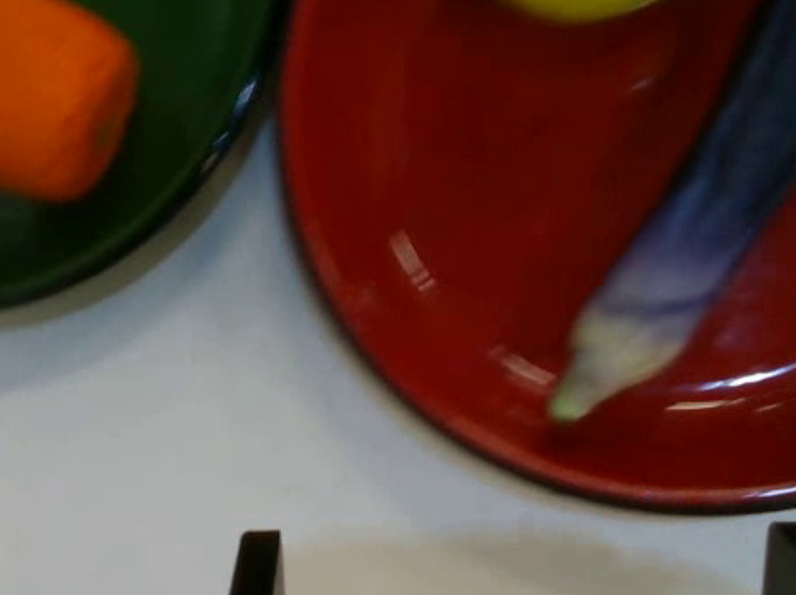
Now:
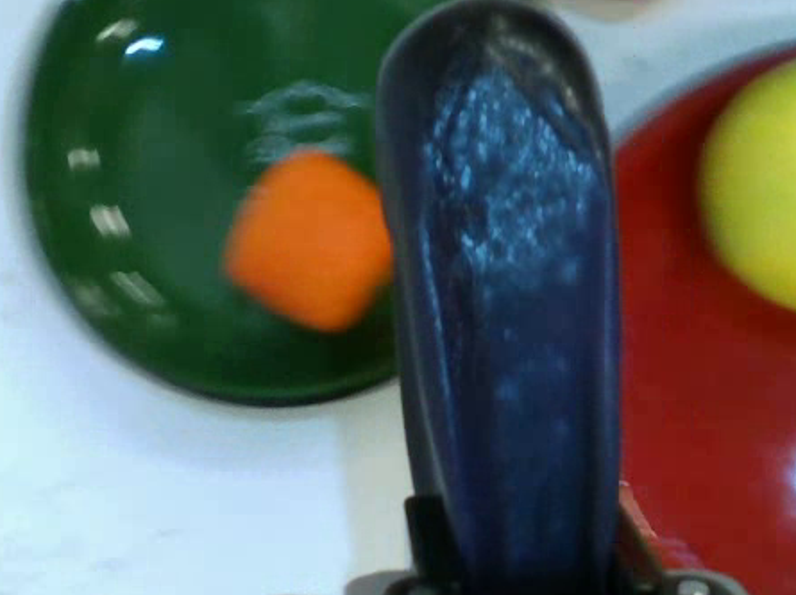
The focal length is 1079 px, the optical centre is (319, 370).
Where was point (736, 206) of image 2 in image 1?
out of view
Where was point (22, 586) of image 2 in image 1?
out of view
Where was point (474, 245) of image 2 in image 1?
out of view
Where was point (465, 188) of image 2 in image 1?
out of view
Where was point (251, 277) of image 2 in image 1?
out of view
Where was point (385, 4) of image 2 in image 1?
out of view
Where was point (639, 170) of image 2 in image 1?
out of view
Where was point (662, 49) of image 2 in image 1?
out of view
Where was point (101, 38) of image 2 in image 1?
out of view
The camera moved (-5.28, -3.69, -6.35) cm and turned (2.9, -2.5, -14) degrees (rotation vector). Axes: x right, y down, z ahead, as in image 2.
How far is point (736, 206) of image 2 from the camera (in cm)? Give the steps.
Match in image 1: out of view, so can't triangulate
Depth by eye ≈ 34.9 cm
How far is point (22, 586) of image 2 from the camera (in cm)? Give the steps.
Match in image 1: out of view, so can't triangulate
Depth by eye ≈ 44.7 cm
